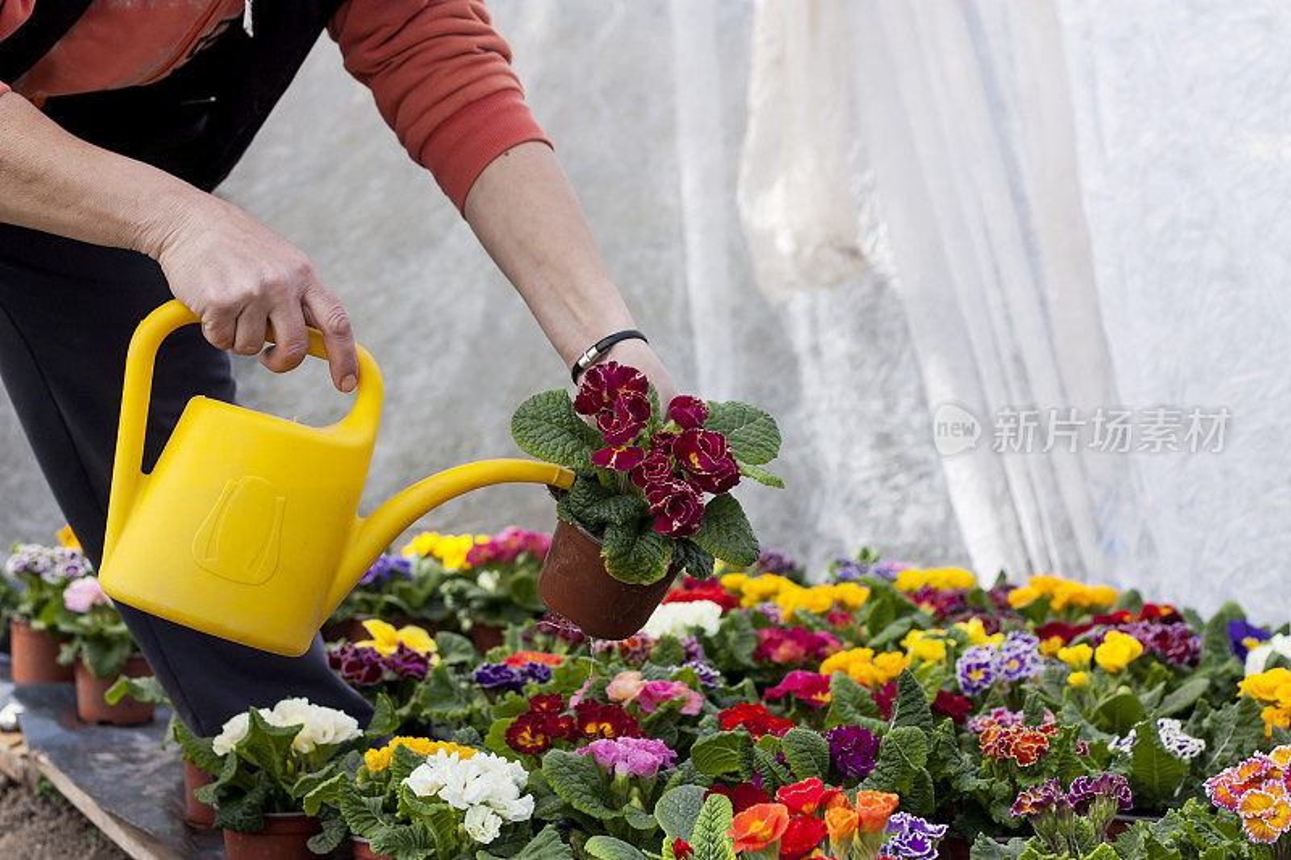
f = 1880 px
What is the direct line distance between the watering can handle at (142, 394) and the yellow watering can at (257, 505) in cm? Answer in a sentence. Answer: They're about 11cm apart.
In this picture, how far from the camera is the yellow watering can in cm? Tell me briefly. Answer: Roughly 128cm.
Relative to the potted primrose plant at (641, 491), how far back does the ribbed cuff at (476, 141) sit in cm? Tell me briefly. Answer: Roughly 21cm.
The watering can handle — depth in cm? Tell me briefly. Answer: Maybe 128cm.
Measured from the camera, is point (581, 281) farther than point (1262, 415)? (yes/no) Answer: No.
